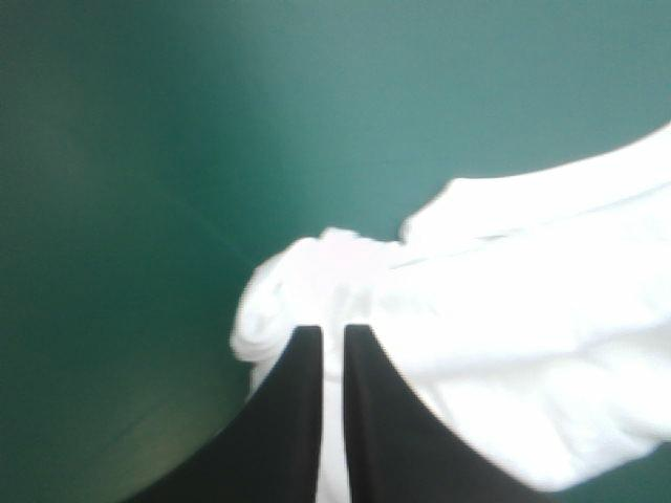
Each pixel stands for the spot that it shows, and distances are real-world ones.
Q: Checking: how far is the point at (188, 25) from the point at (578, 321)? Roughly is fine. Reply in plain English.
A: Measured point to point, the point at (188, 25) and the point at (578, 321) are 22cm apart.
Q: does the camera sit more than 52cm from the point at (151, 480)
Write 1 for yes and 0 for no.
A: 0
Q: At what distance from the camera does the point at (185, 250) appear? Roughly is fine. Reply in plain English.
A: The camera sees the point at (185, 250) at a depth of 24cm.
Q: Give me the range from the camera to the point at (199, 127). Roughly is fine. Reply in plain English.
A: In this image, the depth of the point at (199, 127) is roughly 25cm.
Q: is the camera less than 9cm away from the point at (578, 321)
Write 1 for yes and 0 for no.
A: 0
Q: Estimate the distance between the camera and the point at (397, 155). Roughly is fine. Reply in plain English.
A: The camera sees the point at (397, 155) at a depth of 24cm.
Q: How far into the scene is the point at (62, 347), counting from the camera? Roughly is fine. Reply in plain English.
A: Seen from the camera, the point at (62, 347) lies at a depth of 24cm.
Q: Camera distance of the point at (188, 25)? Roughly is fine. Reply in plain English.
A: In this image, the depth of the point at (188, 25) is roughly 25cm.
